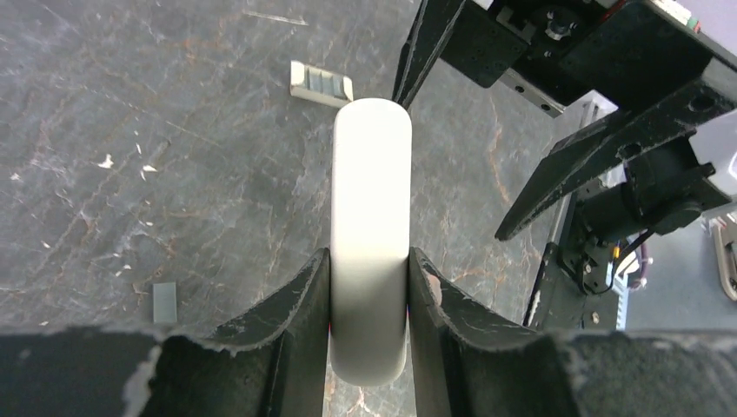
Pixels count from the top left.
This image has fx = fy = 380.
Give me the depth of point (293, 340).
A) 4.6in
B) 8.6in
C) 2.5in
C

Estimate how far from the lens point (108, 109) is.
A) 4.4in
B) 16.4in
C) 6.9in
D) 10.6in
D

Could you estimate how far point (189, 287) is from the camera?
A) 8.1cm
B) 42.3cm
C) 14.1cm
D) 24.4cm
D

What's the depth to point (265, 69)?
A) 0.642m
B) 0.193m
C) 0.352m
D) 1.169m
C

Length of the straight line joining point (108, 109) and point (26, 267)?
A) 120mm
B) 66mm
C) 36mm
A

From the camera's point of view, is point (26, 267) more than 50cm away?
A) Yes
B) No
B

